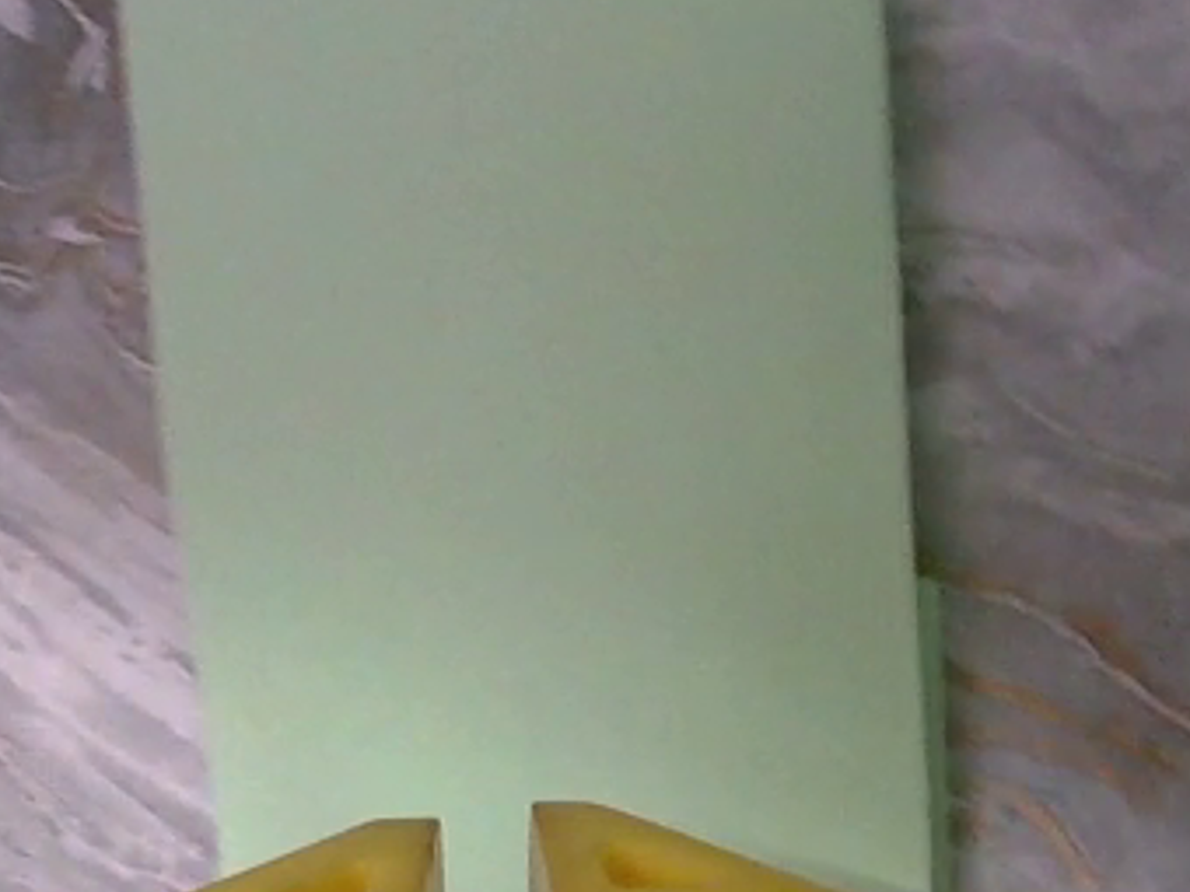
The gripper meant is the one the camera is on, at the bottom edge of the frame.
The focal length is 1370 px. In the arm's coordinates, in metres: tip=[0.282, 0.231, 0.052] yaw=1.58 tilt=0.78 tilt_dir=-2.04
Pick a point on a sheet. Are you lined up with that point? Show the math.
Sheet: at (502, 183)
Going straight down, the gripper lands at: (765, 715)
Offset right in the picture ≈ -0.027 m
Offset up in the picture ≈ 0.047 m
Picture right, in the arm's axes = (cos(yaw), sin(yaw)) = (cos(1.58), sin(1.58)) = (-0.009, 1.000)
Picture up, in the arm's axes = (-sin(yaw), cos(yaw)) = (-1.000, -0.009)
Move = offset right × picture right + offset up × picture up = -0.027 × (-0.009, 1.000) + 0.047 × (-1.000, -0.009) = (-0.047, -0.027) m
Goal = tip + move = (0.282, 0.231) + (-0.047, -0.027) = (0.235, 0.204) m
Length of the move = √((-0.047)² + (-0.027)²) = 0.054 m
Lined up (within 0.02 m)? 0.054 ≥ 0.02, so no
